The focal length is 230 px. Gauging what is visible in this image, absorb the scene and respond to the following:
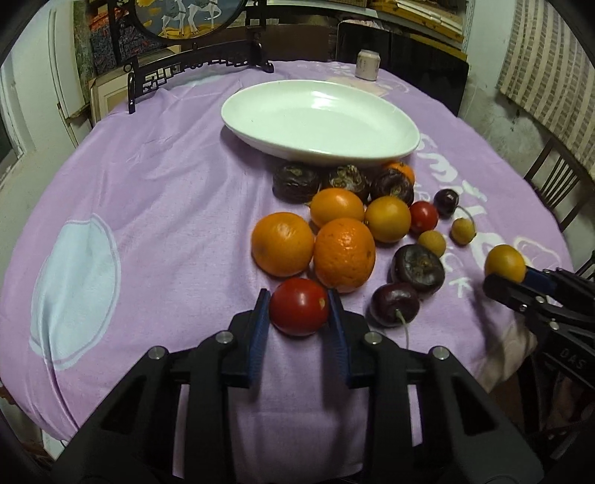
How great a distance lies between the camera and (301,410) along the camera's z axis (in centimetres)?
9.4

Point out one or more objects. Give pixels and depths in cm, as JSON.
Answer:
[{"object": "dark stemmed cherry", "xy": [395, 303], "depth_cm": 12.1}, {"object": "red tomato", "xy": [298, 306], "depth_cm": 10.9}]

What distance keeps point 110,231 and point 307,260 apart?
0.572ft

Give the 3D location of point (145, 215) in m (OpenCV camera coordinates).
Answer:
(-0.137, -0.019, 0.172)

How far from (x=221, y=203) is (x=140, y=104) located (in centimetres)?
47.6

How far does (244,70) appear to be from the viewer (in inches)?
20.26

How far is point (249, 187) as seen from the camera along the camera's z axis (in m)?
0.201

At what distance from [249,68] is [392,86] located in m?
0.411

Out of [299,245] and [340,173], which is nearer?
[299,245]

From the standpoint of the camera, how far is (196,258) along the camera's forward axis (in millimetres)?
153

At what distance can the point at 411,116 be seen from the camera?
353mm

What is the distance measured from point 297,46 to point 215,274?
4.338 feet

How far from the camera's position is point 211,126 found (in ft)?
0.894

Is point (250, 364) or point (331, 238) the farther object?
point (331, 238)

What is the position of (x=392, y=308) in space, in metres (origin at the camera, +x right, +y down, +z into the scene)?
(0.056, 0.042, 0.121)

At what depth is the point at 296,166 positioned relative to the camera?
197mm

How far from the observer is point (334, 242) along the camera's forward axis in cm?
12.8

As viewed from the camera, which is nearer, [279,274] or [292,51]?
[279,274]
